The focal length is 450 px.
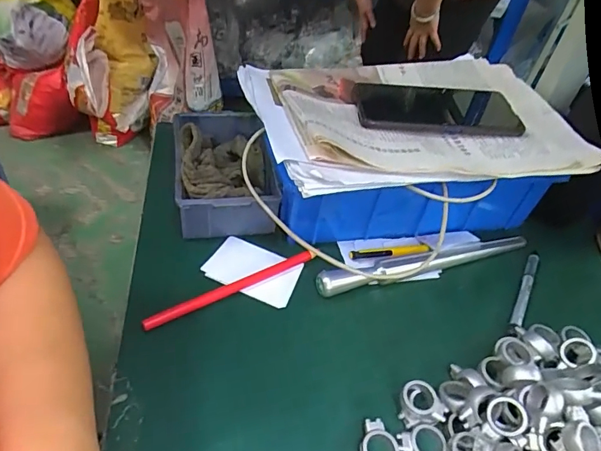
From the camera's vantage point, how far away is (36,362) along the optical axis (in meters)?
0.24

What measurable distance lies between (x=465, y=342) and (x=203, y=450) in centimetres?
23.0

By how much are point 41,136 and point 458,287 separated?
1.96 metres

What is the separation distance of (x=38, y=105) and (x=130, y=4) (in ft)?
2.11

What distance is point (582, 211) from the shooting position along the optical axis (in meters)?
0.49

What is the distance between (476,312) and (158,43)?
1960mm

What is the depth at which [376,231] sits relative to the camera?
0.45 m

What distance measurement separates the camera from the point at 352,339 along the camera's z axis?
37.7 cm

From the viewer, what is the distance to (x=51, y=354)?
0.25m

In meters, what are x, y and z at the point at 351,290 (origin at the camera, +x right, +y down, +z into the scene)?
(0.046, 0.058, 0.403)

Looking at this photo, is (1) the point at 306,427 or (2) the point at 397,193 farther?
(2) the point at 397,193

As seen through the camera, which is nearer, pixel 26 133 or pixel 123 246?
pixel 123 246

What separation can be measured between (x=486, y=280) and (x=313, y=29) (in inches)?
62.94

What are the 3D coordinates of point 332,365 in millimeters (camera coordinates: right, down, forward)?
(25, 112, 355)

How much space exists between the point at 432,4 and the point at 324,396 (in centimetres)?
96.1

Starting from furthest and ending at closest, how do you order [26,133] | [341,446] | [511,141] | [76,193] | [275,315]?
[26,133]
[76,193]
[511,141]
[275,315]
[341,446]

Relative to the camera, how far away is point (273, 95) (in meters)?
0.45

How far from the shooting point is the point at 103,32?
1973 millimetres

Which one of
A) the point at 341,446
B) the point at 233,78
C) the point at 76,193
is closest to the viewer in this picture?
the point at 341,446

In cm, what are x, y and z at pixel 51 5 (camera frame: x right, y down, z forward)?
(-116.6, -103.0, 208.8)

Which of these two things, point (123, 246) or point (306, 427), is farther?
point (123, 246)

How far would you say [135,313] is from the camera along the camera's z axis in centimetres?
35.8

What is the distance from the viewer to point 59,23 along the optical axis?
202.4cm
